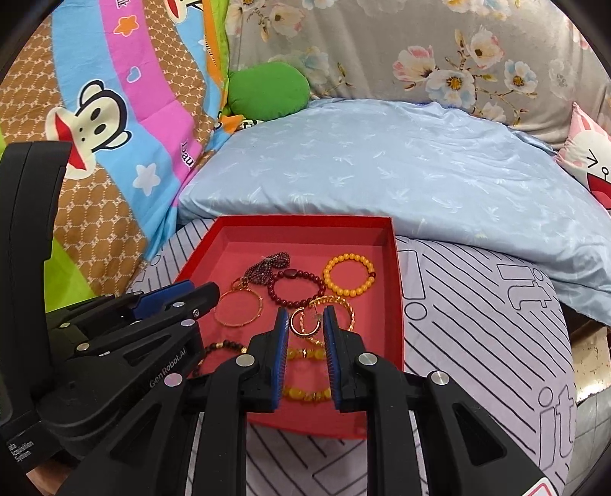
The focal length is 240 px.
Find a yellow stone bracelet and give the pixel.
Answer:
[307, 373]

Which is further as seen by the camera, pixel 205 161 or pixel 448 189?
pixel 205 161

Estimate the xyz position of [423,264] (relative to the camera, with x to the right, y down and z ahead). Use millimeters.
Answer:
(149, 19, 273)

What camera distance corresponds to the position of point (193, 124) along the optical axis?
0.464 meters

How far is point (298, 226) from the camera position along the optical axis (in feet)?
1.016

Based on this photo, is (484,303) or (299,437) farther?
(484,303)

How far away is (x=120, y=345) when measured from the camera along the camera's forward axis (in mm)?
70

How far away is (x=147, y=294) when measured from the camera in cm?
12.9

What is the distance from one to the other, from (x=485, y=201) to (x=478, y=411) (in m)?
0.384

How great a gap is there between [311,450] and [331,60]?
1123 mm

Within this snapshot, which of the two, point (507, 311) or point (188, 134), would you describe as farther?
point (188, 134)

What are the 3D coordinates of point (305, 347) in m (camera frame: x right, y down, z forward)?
(0.000, 0.097, 0.217)

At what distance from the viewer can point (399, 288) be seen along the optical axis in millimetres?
199

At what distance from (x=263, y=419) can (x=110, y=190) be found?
39.7 cm

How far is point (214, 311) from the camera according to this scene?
0.262 metres

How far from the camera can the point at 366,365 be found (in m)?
0.072

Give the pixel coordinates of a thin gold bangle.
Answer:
[238,307]

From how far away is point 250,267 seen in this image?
0.988 feet

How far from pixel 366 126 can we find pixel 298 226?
0.478 m
